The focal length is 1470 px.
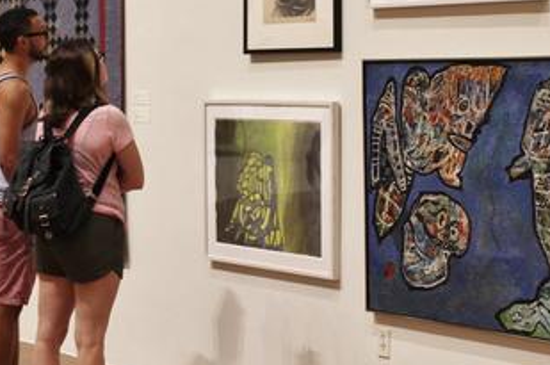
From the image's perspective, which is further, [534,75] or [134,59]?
[134,59]

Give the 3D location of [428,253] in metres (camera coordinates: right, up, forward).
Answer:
(0.65, -0.30, 6.32)

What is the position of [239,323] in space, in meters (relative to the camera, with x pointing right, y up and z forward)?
(-0.18, -0.72, 7.53)

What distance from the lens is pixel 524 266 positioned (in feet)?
19.4

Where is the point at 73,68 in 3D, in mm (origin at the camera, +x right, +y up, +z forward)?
(-838, 474, 6078)

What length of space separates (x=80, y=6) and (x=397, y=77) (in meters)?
2.85

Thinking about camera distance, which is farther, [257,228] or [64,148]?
[257,228]

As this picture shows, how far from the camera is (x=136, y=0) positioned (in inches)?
323

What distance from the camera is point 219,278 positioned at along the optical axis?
25.3ft

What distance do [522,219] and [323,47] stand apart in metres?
1.44

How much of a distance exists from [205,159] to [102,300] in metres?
1.65

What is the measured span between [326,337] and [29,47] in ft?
6.40

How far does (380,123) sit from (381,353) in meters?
1.04

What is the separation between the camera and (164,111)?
8.05 metres

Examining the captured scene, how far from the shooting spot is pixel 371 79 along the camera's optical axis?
21.5ft

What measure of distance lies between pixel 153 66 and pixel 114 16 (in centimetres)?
43

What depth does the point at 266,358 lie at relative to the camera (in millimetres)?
7334

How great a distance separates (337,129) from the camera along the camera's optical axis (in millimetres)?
6831

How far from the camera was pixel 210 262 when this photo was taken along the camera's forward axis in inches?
305

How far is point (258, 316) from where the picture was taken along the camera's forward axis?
7.41m
